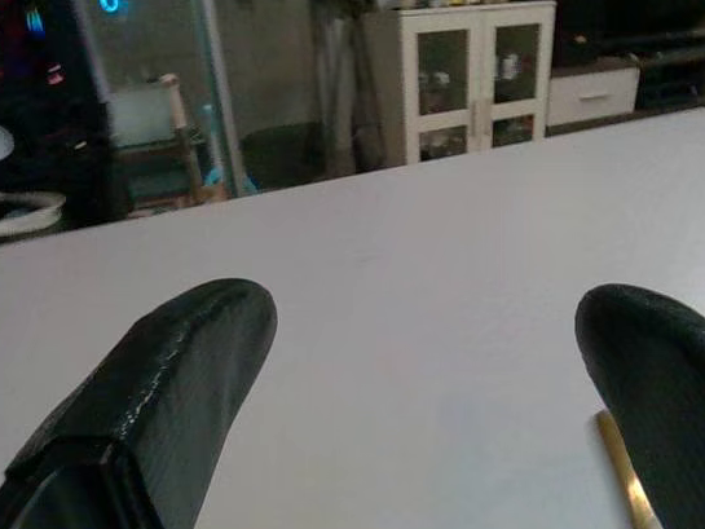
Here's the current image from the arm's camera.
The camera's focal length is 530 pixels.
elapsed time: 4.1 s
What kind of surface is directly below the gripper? A plain, pale tabletop
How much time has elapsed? The elapsed time is 4.1 s.
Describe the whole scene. Two dark gripper fingers reach into view from the bottom corners, with a shiny gold-coloured object partly hidden by the right one. Beyond them is a dim room with a glass-fronted cabinet, a drawer unit and a glass door or partition on the left.
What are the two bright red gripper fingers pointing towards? The gripper fingers are black, not red, and they point out over the flat surface in front of them.
Point (x=674, y=246) is how far from point (x=142, y=382) (cm)? 45.8
How far would I have to move to get from point (x=5, y=86) to the point seen at (x=629, y=498) in a straight line (cm)? 97.9
Checking: how far is point (x=217, y=291) from my camera right now (cm)? 9.0
How much further from the lens than point (x=205, y=365) is the point seen at (x=629, y=498) (cm)? 14.3
